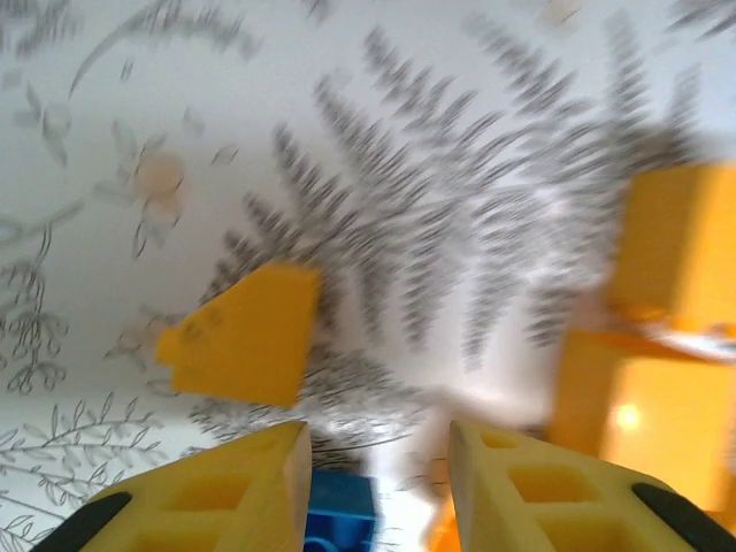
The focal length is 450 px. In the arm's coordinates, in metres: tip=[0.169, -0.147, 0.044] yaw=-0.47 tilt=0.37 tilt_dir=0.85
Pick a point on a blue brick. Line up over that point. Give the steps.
Blue brick: pixel (351, 506)
Where the gripper would land: (366, 377)
Error right in the picture ≈ -0.007 m
Error up in the picture ≈ -0.029 m
Picture right, in the arm's axes = (cos(yaw), sin(yaw)) = (cos(-0.47), sin(-0.47)) = (0.892, -0.453)
Picture up, in the arm's axes = (-sin(yaw), cos(yaw)) = (0.453, 0.892)
Move = error right × picture right + error up × picture up = -0.007 × (0.892, -0.453) + (-0.029) × (0.453, 0.892) = (-0.019, -0.023) m
Goal = tip + move = (0.169, -0.147) + (-0.019, -0.023) = (0.150, -0.170) m
Length of the move = √((-0.019)² + (-0.023)²) = 0.030 m
Lined up before moving (within 0.02 m)? 0.030 ≥ 0.02, so no
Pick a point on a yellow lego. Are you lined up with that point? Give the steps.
Yellow lego: pixel (242, 350)
Where the gripper would land: (366, 377)
Error right in the picture ≈ -0.030 m
Error up in the picture ≈ 0.017 m
Picture right, in the arm's axes = (cos(yaw), sin(yaw)) = (cos(-0.47), sin(-0.47)) = (0.892, -0.453)
Picture up, in the arm's axes = (-sin(yaw), cos(yaw)) = (0.453, 0.892)
Move = error right × picture right + error up × picture up = -0.030 × (0.892, -0.453) + 0.017 × (0.453, 0.892) = (-0.019, 0.029) m
Goal = tip + move = (0.169, -0.147) + (-0.019, 0.029) = (0.150, -0.118) m
Length of the move = √((-0.019)² + 0.029²) = 0.035 m
Lined up (within 0.02 m)? 0.035 ≥ 0.02, so no
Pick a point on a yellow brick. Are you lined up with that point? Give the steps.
Yellow brick: pixel (639, 405)
Where the gripper would land: (366, 377)
Error right in the picture ≈ 0.065 m
Error up in the picture ≈ 0.000 m
Picture right, in the arm's axes = (cos(yaw), sin(yaw)) = (cos(-0.47), sin(-0.47)) = (0.892, -0.453)
Picture up, in the arm's axes = (-sin(yaw), cos(yaw)) = (0.453, 0.892)
Move = error right × picture right + error up × picture up = 0.065 × (0.892, -0.453) + 0.000 × (0.453, 0.892) = (0.058, -0.029) m
Goal = tip + move = (0.169, -0.147) + (0.058, -0.029) = (0.227, -0.176) m
Length of the move = √(0.058² + (-0.029)²) = 0.065 m
Lined up (within 0.02 m)? 0.065 ≥ 0.02, so no
